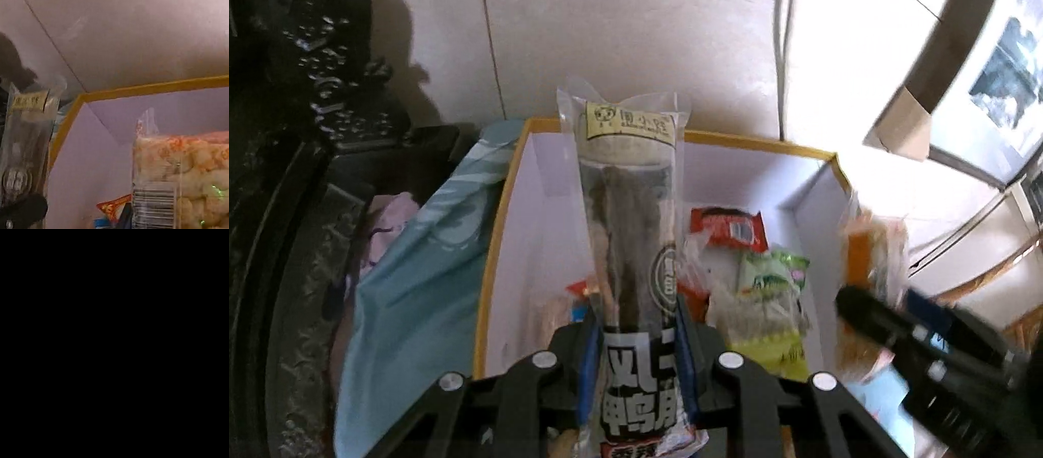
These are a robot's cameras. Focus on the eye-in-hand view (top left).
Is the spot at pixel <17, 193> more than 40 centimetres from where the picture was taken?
no

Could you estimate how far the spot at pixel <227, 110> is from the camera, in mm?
286 millimetres

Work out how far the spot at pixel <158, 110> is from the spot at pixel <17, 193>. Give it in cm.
21.3 centimetres

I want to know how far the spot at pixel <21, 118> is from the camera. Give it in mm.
192 millimetres

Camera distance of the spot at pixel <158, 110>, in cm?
33.2 centimetres

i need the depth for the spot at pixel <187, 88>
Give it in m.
0.286 metres

